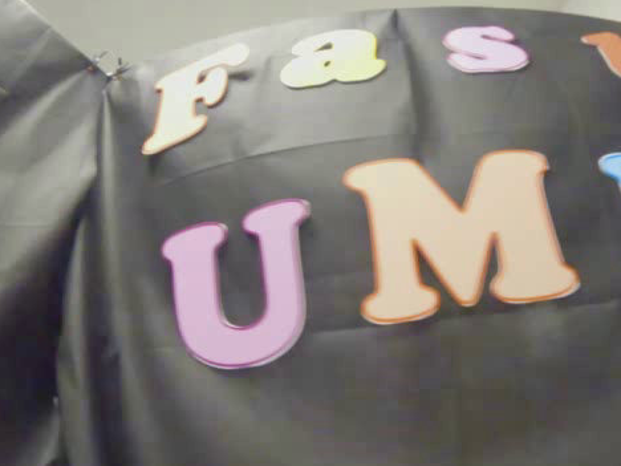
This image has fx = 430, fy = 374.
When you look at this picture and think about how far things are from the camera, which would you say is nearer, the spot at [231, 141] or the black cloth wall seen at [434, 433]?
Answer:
The black cloth wall seen at [434, 433].
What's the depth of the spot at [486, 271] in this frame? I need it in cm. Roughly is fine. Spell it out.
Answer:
Sixty-five centimetres.
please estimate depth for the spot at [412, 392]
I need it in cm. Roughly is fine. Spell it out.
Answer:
Fifty-nine centimetres.
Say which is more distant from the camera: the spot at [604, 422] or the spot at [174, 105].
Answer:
The spot at [174, 105].
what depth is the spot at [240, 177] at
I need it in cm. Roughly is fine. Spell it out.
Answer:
Eighty-seven centimetres.
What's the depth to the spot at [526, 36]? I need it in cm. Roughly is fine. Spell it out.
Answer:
Ninety centimetres.
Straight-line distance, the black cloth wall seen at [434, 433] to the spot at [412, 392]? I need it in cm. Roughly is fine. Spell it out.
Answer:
Eight centimetres.
